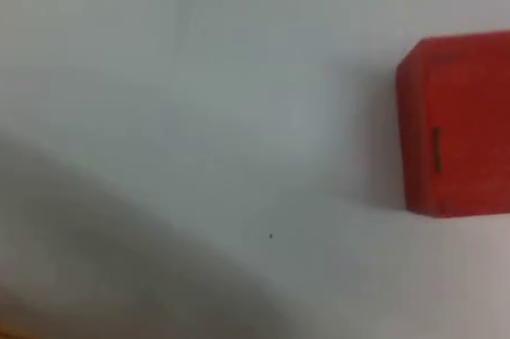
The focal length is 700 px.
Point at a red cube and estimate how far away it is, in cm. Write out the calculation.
Position in the image: (490, 124)
Endpoints: (484, 33), (498, 213)
Apparent size = sqrt((498 - 484)**2 + (213 - 33)**2) = 181 px
Actual size ~ 4.7 cm
Distance = focal length * actual size / apparent size = 700 * 4.7 / 181 = 18.2 cm
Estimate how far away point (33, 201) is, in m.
0.246
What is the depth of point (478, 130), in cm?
18.4
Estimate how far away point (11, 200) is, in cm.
24.7
